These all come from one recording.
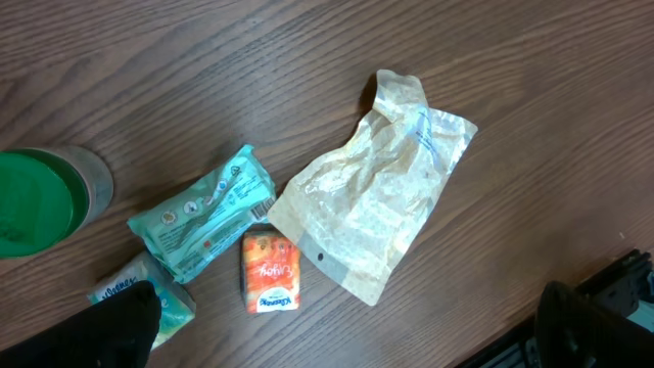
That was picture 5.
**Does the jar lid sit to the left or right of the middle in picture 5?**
Left

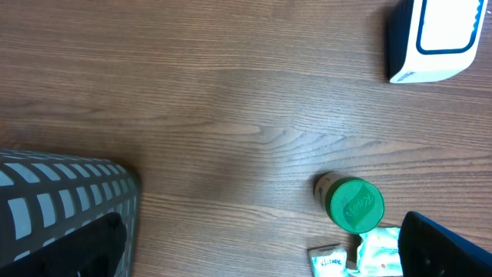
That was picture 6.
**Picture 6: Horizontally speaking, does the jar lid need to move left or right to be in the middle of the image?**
Left

